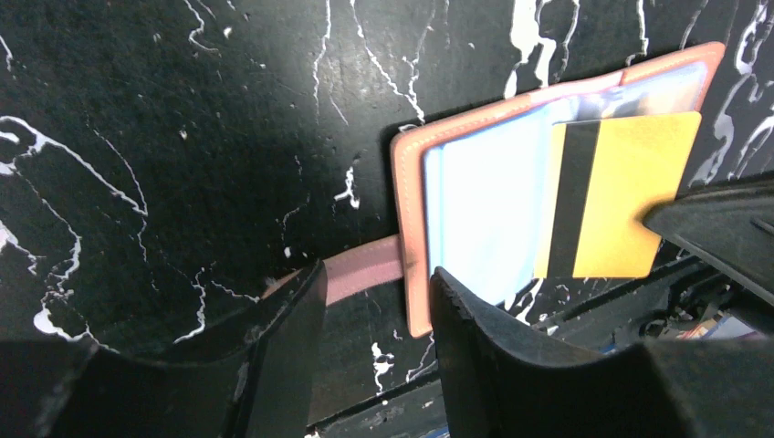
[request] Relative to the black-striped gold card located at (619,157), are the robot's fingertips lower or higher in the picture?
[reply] In the picture, the robot's fingertips appear lower than the black-striped gold card located at (619,157).
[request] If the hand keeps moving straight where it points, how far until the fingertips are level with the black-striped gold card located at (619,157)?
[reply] 1.6 in in the pointing direction.
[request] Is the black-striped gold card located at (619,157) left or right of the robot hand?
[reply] The answer is right.
